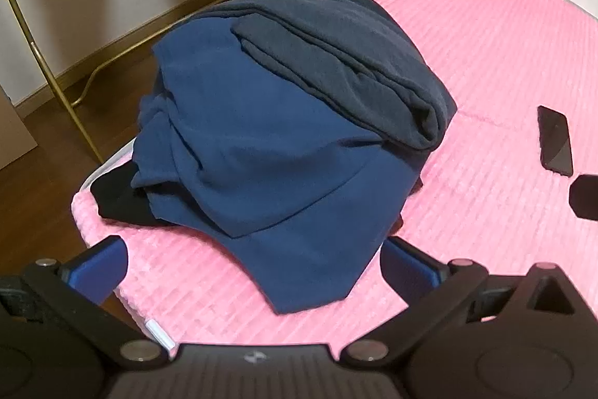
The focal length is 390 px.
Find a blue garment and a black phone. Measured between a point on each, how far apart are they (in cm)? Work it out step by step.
Blue garment: at (245, 160), depth ≈ 49.9 cm
Black phone: at (554, 134), depth ≈ 64.5 cm
Offset across the image ≈ 64.7 cm
Depth offset = 64.5 - 49.9 = 14.6 cm
Distance = sqrt(offset across the image^2 + depth offset^2) = sqrt(64.7^2 + 14.6^2) = 66.3 cm
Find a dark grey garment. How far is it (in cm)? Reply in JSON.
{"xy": [340, 48], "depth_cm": 52.8}
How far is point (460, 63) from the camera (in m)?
0.783
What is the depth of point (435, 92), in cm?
50.1
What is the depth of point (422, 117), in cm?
49.9
